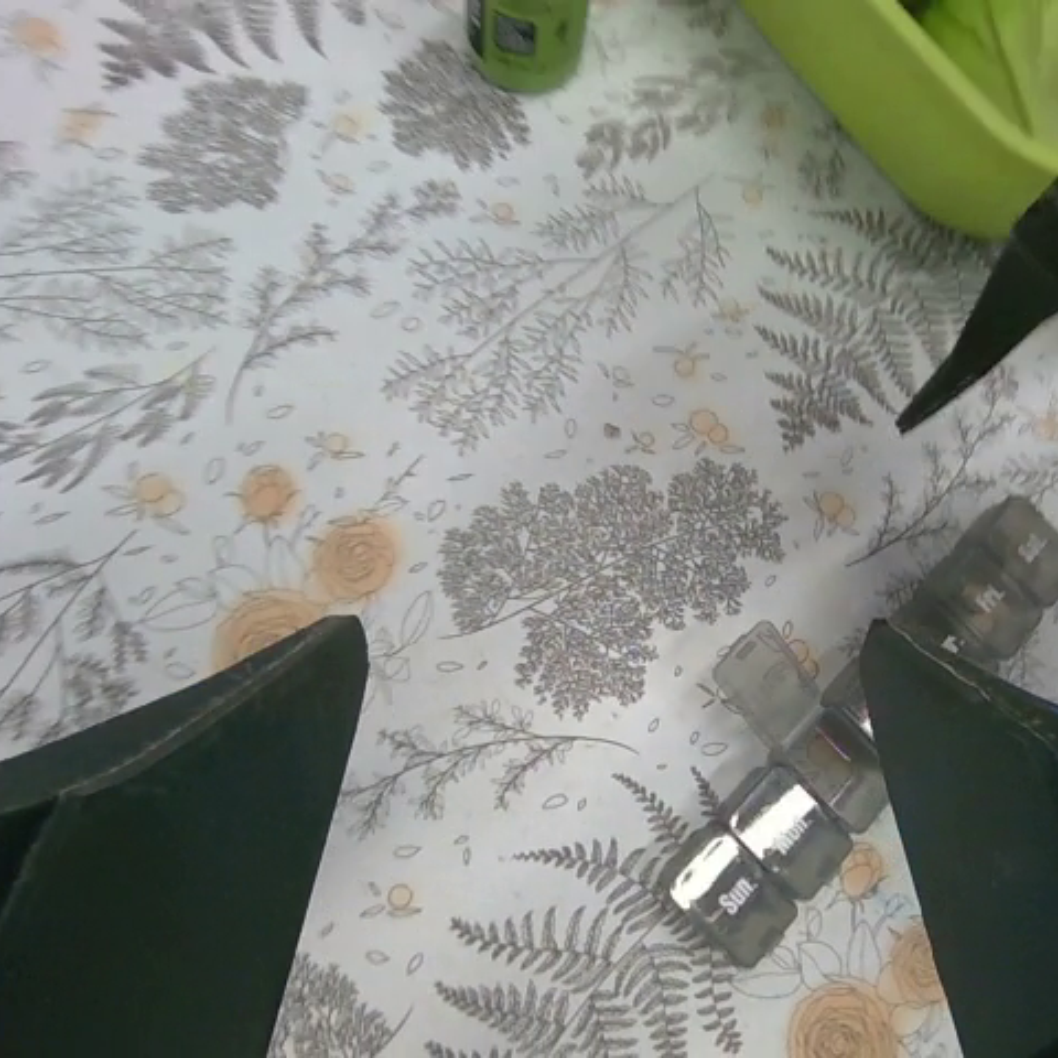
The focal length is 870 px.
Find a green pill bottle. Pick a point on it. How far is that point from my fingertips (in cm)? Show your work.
Where the fingertips would meet: at (613, 641), depth ~ 14.9 cm
Green pill bottle: at (523, 42), depth ~ 33.6 cm
Forward = object depth - fingertip depth = 33.6 - 14.9 = 18.7 cm
Right of the fingertips ~ -3.7 cm
Down from the fingertips ~ -21.1 cm
Total distance = sqrt(forward**2 + right**2 + down**2) = sqrt(18.7**2 + (-3.7)**2 + (-21.1)**2) = 28.4 cm
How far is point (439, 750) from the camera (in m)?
0.296
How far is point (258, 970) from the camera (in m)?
0.110
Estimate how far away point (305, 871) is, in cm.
12.5
